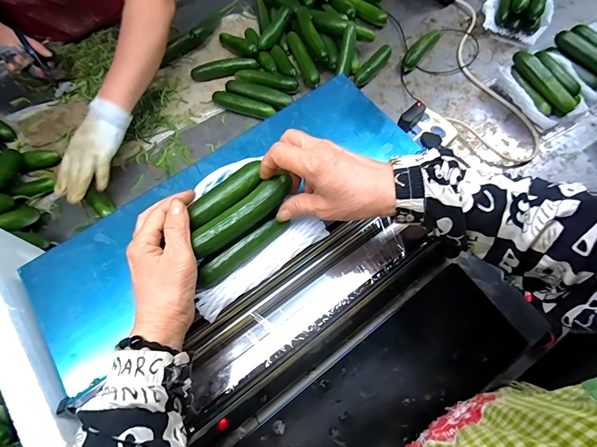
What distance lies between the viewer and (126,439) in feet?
0.720

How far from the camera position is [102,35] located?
76.2 centimetres

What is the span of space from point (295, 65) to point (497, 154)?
1.485 ft

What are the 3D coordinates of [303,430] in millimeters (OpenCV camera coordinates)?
(5, 226, 347)

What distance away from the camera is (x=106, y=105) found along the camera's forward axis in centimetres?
53.1

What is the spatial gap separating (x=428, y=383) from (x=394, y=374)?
1.62 inches

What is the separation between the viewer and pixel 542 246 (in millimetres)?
260

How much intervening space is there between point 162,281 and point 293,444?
9.11 inches

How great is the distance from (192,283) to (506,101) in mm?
707

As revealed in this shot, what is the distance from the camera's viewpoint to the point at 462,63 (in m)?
0.704

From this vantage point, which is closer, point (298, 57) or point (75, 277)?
point (75, 277)

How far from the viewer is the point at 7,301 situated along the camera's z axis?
0.346 metres

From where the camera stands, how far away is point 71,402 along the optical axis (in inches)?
12.10

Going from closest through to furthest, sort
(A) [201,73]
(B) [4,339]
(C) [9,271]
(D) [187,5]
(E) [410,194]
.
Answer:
(E) [410,194] → (B) [4,339] → (C) [9,271] → (A) [201,73] → (D) [187,5]

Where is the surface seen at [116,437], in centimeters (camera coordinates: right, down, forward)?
(-12.5, 14.7, 21.8)

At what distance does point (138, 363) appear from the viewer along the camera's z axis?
245 millimetres

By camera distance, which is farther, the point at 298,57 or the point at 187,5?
the point at 187,5

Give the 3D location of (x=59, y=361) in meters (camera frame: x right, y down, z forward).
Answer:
(-0.253, 0.146, 0.336)

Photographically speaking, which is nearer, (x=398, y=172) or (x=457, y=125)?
(x=398, y=172)

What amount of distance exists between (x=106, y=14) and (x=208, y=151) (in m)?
0.428

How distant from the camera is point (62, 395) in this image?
32.2 cm

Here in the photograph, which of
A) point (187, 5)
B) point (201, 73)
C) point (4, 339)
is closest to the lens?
point (4, 339)

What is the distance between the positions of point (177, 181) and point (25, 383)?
0.845ft
